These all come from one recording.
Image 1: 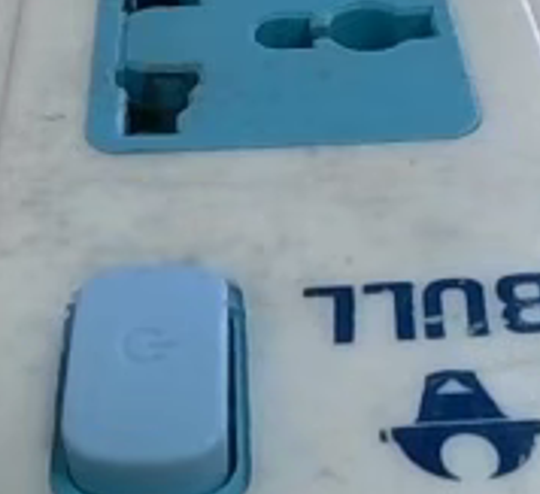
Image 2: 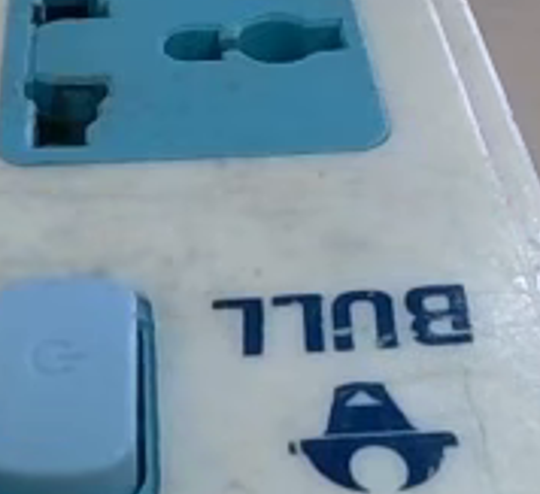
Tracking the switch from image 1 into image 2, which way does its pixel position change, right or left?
left
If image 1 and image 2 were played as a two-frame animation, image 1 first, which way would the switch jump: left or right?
left
